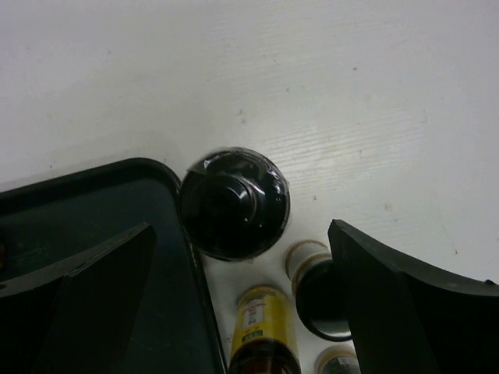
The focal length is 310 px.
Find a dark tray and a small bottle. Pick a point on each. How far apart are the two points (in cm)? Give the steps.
Dark tray: at (54, 218), depth ≈ 26.3 cm
Small bottle: at (263, 343), depth ≈ 16.0 cm
Offset across the image ≈ 18.5 cm
Depth offset = 26.3 − 16.0 = 10.3 cm
Straight-line distance = √(offset across the image² + depth offset²) = √(18.5² + 10.3²) = 21.2 cm
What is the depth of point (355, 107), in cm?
26.1
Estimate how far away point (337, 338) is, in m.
0.15
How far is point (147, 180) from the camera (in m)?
0.26
